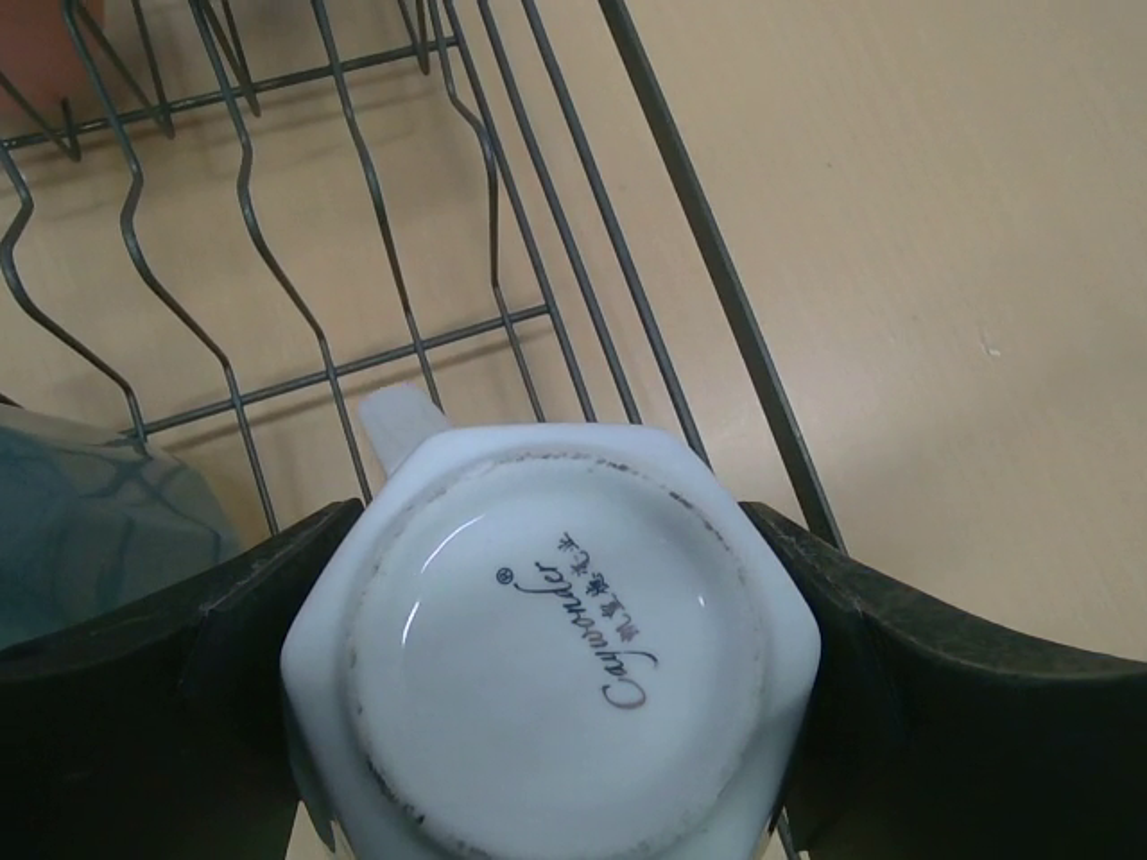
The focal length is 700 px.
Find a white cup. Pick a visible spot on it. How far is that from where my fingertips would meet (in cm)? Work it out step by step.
Where the fingertips would meet: pixel (550, 516), depth ≈ 14.9 cm
White cup: pixel (538, 663), depth ≈ 7.9 cm
Ahead = object depth - fingertip depth = 7.9 - 14.9 = -7.0 cm
Right of the fingertips ≈ 0.1 cm
Down from the fingertips ≈ 0.9 cm
Total distance = √(ahead² + right² + down²) = √((-7.0)² + 0.1² + 0.9²) = 7.1 cm
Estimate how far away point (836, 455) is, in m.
0.26
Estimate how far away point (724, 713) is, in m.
0.08
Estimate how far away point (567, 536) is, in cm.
8.5
